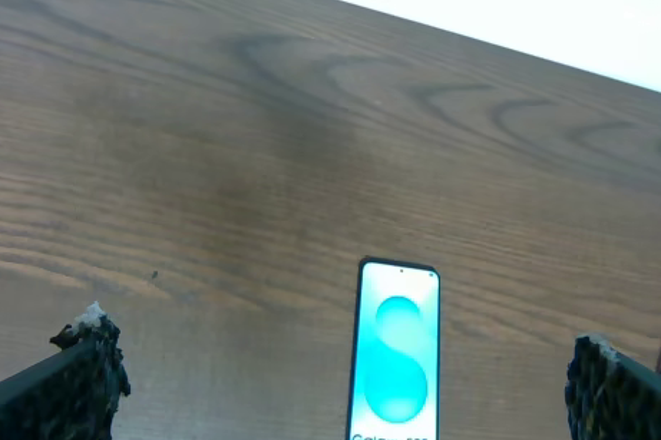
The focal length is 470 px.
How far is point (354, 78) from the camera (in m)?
0.492
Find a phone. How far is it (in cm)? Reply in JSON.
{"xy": [392, 432], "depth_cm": 37.4}
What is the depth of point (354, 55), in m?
0.503
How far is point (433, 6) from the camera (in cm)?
52.6
